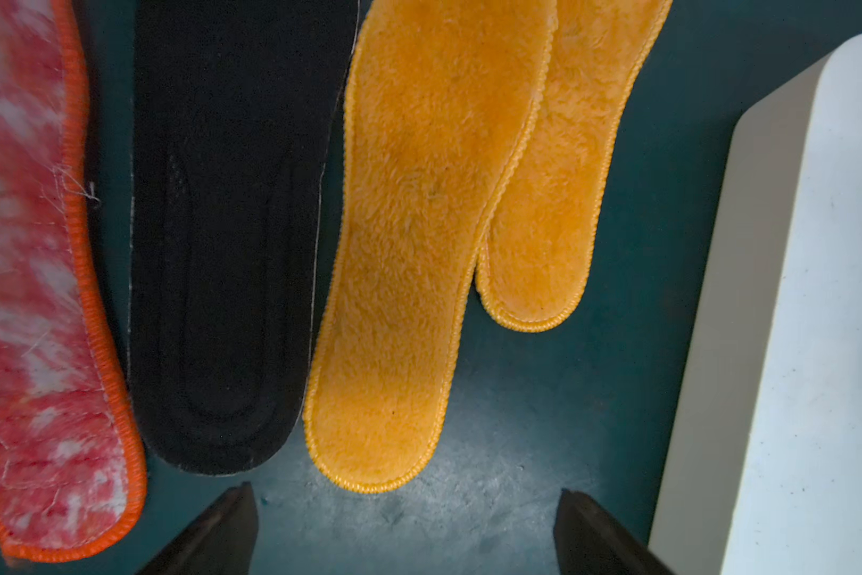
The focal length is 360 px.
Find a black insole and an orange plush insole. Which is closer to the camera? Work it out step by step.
Black insole: pixel (240, 65), depth ≈ 13.6 cm
Orange plush insole: pixel (538, 243), depth ≈ 15.9 cm
Depths: 13.6 < 15.9
Closer: black insole
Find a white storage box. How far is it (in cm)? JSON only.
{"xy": [787, 528], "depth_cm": 19.4}
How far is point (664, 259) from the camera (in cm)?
17.6
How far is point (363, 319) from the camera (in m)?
0.146
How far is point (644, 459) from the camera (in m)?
0.179
